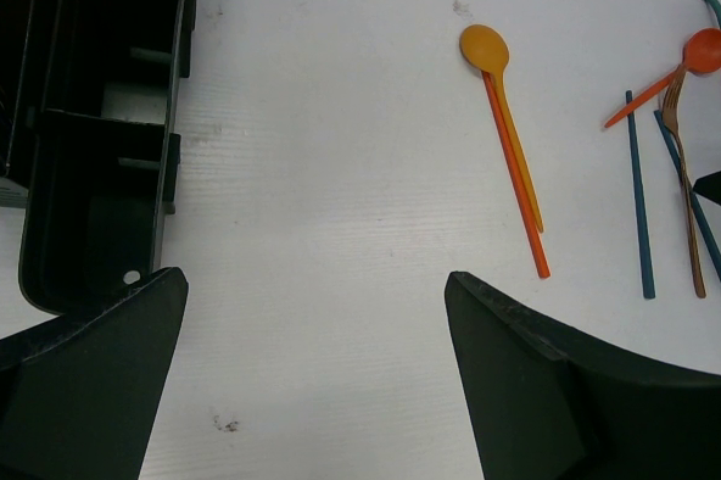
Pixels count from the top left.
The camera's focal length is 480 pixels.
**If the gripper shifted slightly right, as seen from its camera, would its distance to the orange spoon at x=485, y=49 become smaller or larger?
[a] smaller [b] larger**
[a]

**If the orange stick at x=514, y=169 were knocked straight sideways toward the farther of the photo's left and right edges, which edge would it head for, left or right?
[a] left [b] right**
[a]

